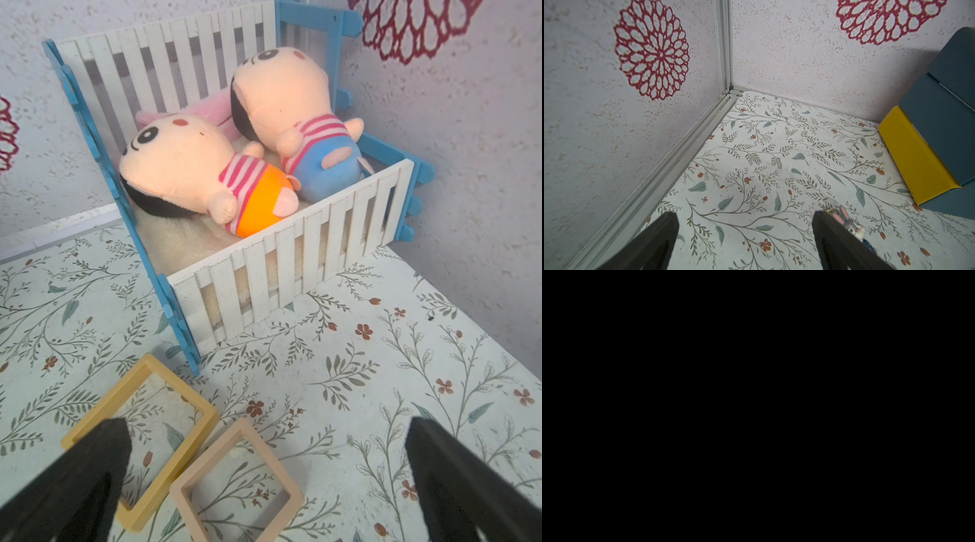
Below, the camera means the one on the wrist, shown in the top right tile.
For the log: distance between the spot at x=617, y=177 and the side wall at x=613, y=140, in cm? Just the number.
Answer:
7.1
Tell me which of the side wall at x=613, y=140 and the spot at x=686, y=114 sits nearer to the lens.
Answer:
side wall at x=613, y=140
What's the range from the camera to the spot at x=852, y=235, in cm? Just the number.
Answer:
7.4
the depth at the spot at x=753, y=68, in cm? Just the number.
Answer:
50.4
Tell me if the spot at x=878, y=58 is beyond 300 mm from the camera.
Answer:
Yep.
